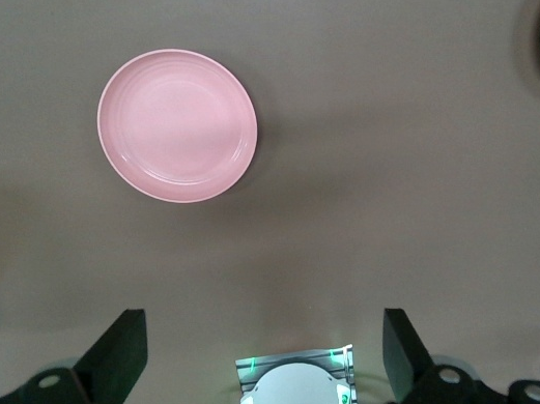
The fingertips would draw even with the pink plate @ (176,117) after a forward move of 36.7 cm.
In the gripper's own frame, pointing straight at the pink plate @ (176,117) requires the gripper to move up.
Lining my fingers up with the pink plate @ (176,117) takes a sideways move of 13.9 cm left.
